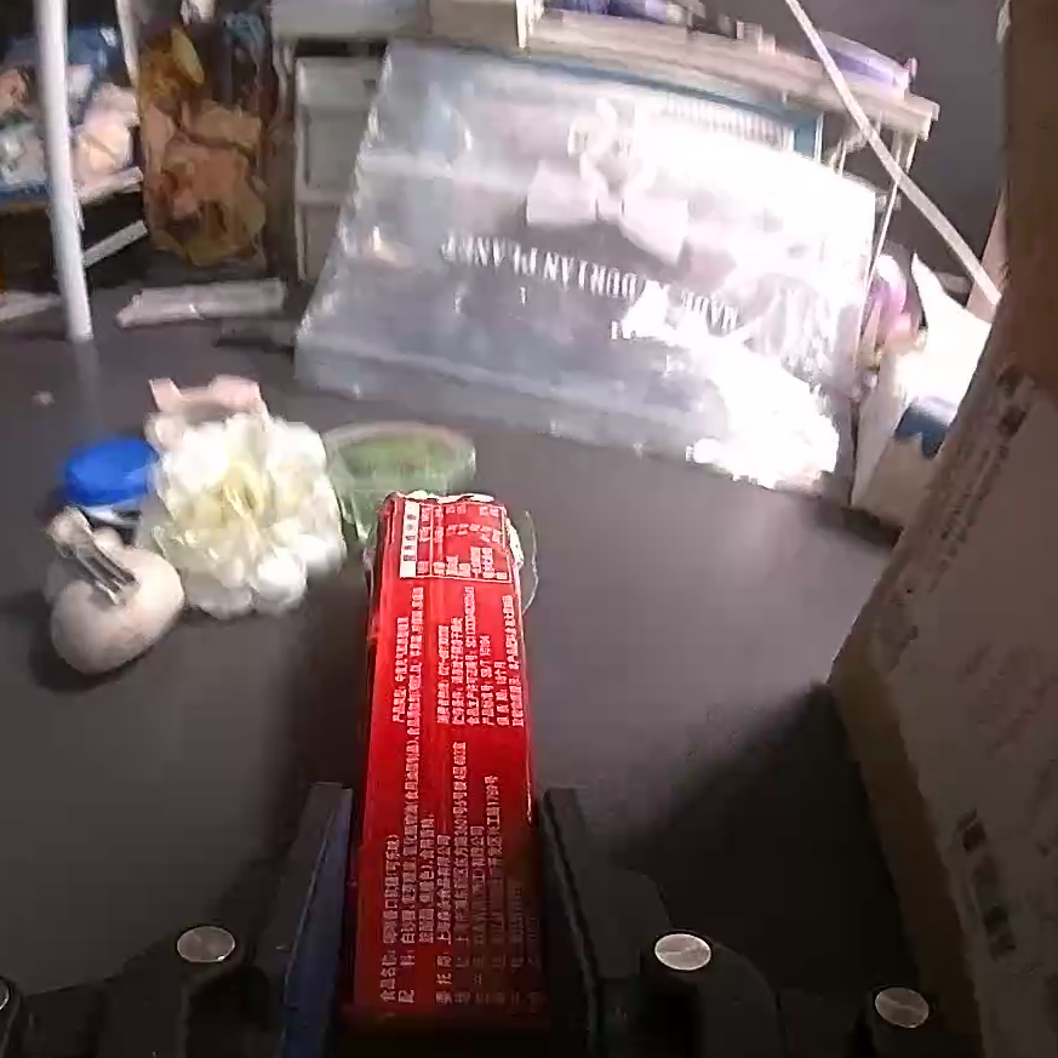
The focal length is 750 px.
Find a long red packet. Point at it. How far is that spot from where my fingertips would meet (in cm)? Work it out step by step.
Where the fingertips would meet: pixel (437, 823), depth ~ 12.9 cm
Long red packet: pixel (447, 714), depth ~ 12.8 cm
Ahead = object depth - fingertip depth = 12.8 - 12.9 = -0.1 cm
Right of the fingertips ~ 0.2 cm
Down from the fingertips ~ -2.0 cm
Straight-line distance = sqrt(ahead**2 + right**2 + down**2) = sqrt((-0.1)**2 + 0.2**2 + (-2.0)**2) = 2.0 cm
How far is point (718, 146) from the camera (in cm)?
26.2
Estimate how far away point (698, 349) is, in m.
0.270
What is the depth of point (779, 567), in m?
0.214
